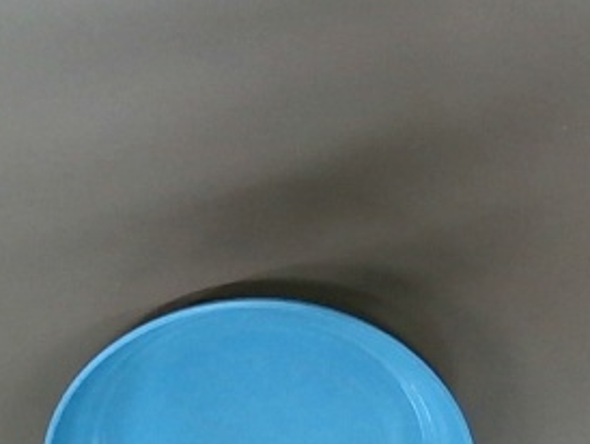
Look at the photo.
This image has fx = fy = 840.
what is distance of the spot at pixel (487, 419) to the camera
Tell me briefly. -> The depth is 0.399 m.
Depth order question: does the spot at pixel (80, 46) come after the spot at pixel (31, 391) going away from the camera? -> No
What's the straight distance from the spot at pixel (61, 11) over to the spot at pixel (31, 391)? Tell me briefly. -> They're about 0.175 m apart.
Nearer to camera: the spot at pixel (61, 11), or the spot at pixel (392, 333)? Tell me briefly. -> The spot at pixel (61, 11) is nearer.
How far back from the lens is the spot at pixel (272, 289)? Tell me briefly. -> 0.375 m or so.
Tell me if the spot at pixel (95, 156) is nearer to the camera than 0.2 m. -> No
